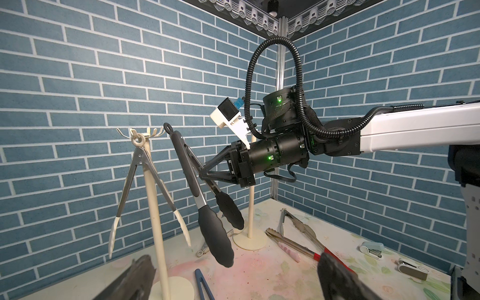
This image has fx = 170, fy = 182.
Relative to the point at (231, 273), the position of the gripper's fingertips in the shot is higher.
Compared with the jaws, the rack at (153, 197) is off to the left.
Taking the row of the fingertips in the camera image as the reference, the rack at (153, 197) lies above it.
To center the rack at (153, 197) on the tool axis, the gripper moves 16.6 centimetres left and 13.1 centimetres down.
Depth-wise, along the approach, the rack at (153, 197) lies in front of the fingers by 21.4 centimetres.
